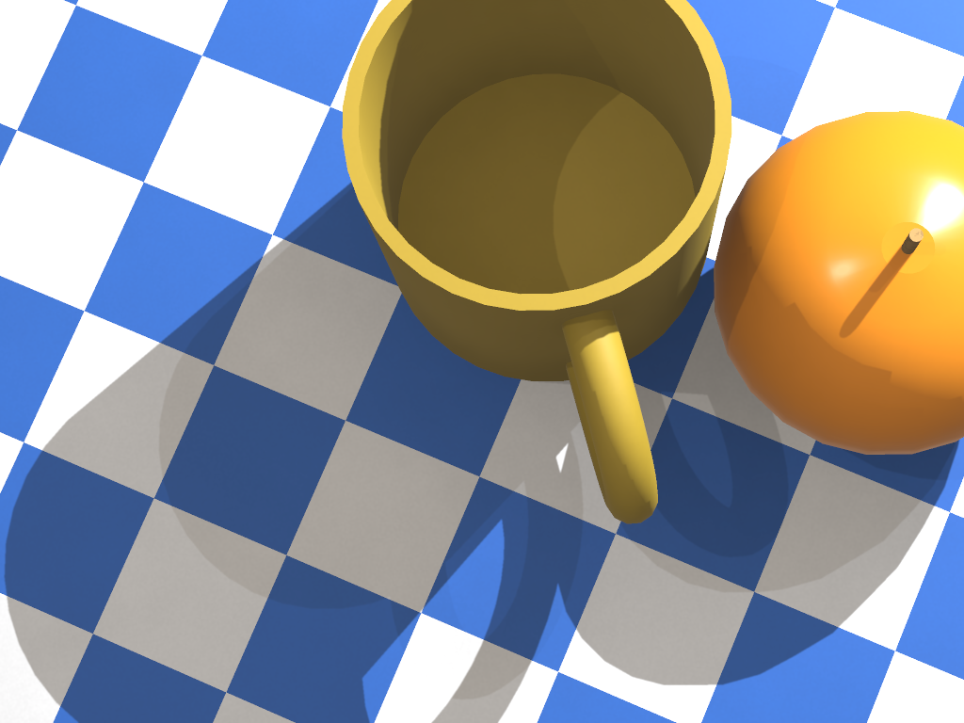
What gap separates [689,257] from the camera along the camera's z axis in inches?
15.41

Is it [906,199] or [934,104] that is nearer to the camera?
[906,199]

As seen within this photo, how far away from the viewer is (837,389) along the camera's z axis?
0.392 m

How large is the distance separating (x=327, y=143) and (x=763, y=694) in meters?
0.151

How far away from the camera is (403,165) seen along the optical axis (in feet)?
1.462

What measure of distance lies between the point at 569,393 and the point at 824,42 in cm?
9.6

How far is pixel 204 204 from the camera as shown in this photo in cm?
45.8

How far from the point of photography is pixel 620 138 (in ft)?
1.479

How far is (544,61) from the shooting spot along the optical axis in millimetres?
446

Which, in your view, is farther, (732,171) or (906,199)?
(732,171)

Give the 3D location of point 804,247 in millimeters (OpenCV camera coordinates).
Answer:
(60, -21, 389)

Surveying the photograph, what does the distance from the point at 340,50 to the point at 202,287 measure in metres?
0.061

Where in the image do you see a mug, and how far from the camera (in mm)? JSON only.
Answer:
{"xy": [545, 190], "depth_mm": 450}

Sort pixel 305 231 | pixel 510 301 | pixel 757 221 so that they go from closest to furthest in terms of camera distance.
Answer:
pixel 510 301
pixel 757 221
pixel 305 231

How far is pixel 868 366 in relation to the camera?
0.387 m

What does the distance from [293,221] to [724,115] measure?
4.67 inches

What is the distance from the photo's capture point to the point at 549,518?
44.2 centimetres

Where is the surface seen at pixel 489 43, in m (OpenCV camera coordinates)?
(0.001, -0.065, 0.428)
